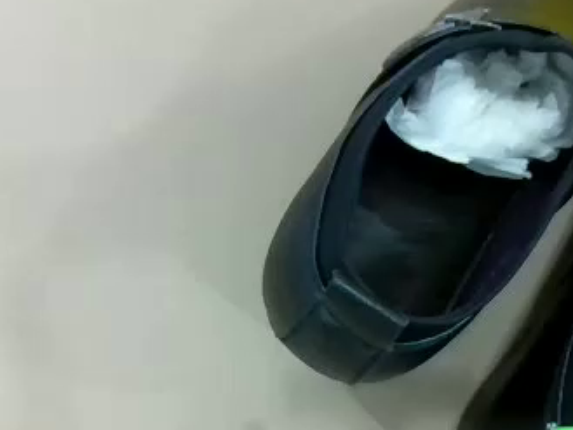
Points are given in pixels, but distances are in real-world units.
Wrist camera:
Straight-line distance, point (349, 409) to point (540, 93)?

Roughly 146 mm

Estimate depth: point (349, 409).

Roughly 253 mm

Give me the range from the camera to point (540, 93).

Roughly 211 mm

What's the straight distance from point (2, 122) over to point (434, 0)?

Roughly 214 mm

If I'm looking through this camera, how far away is point (434, 0)?

Roughly 298 mm

Let me know the depth of point (162, 387).

Roughly 251 mm

Distance of point (356, 96) from camera < 610 mm? Yes or no?

Yes

What is the depth value of point (201, 23)?

Roughly 289 mm

